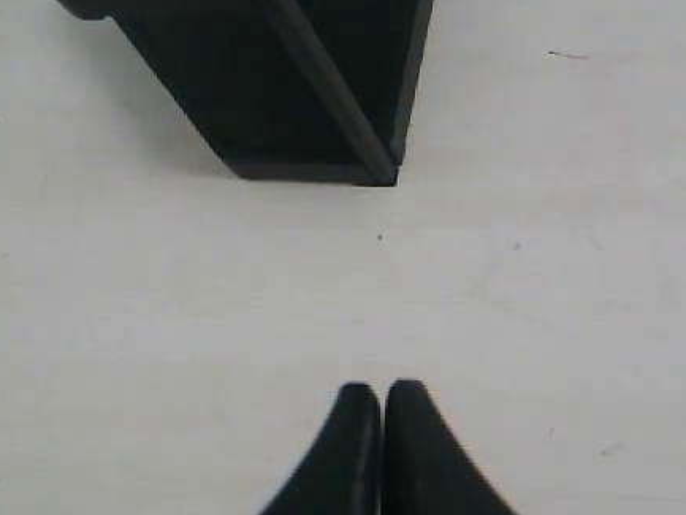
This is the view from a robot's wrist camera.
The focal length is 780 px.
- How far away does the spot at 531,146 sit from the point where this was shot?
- 41.9 cm
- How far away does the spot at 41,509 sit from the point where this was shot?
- 44.3 cm
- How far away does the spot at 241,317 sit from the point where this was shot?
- 44.4 cm
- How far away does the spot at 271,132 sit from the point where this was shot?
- 45.6 cm
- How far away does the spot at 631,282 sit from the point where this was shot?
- 37.3 cm
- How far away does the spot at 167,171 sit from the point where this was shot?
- 50.5 cm
